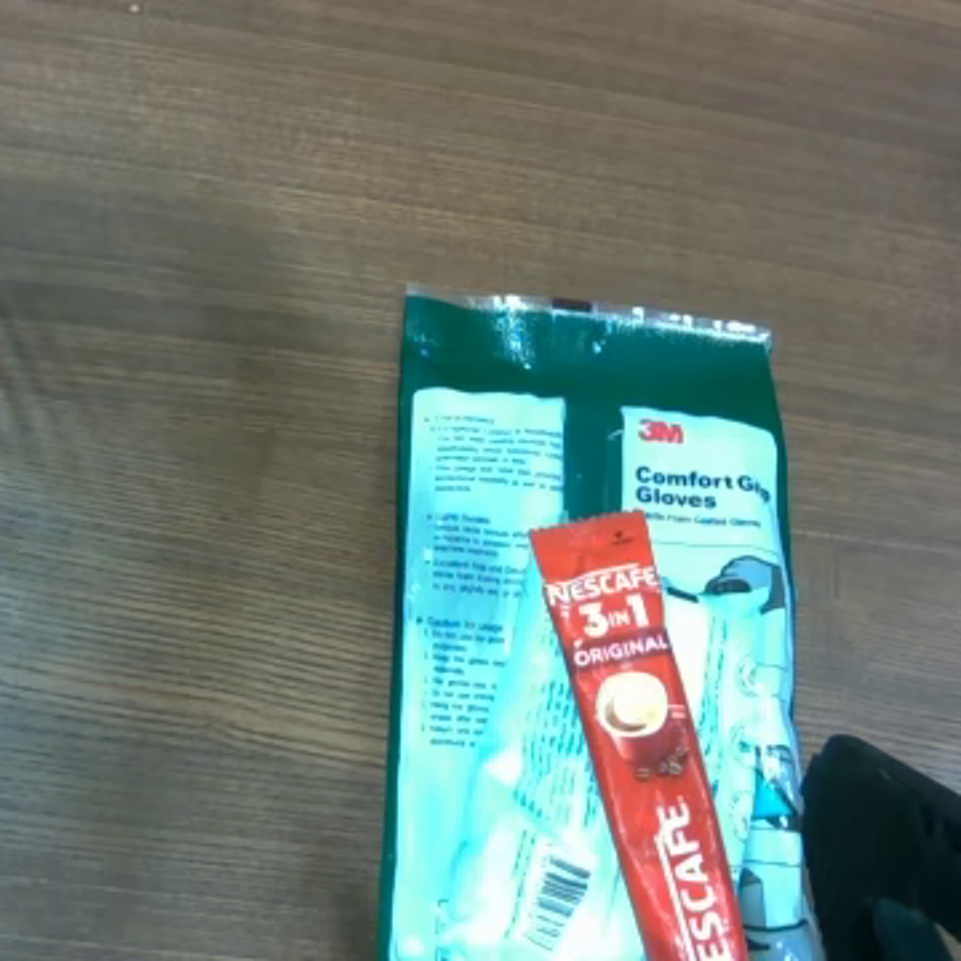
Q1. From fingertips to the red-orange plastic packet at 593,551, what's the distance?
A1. My estimate: 6.2 in.

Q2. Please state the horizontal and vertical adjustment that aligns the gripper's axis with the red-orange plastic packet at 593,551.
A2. Move the gripper 2.5 in to the right and 1.9 in down.

